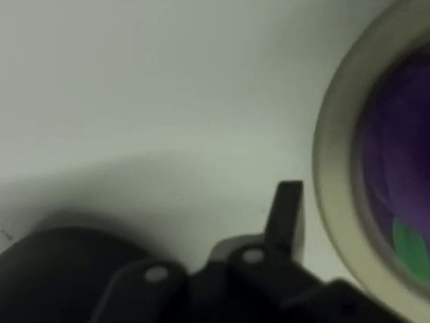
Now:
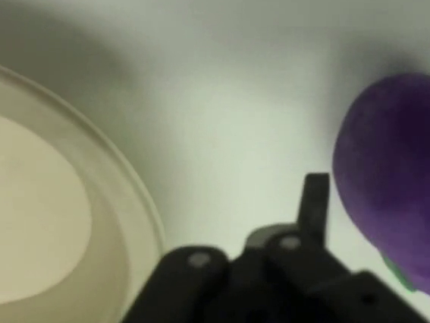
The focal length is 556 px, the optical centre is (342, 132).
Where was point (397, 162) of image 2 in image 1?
moved
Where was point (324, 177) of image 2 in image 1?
on the gripper
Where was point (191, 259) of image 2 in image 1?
on the gripper
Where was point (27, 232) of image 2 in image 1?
out of view
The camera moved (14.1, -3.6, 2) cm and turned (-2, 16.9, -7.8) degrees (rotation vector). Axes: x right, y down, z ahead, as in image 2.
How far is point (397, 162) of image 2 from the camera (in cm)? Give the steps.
Same point in image 1: it moved, so can't triangulate
Depth ~ 16.8 cm
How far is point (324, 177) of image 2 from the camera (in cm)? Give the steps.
Same point in image 1: it moves with the camera, so can't triangulate
Depth ~ 15.5 cm
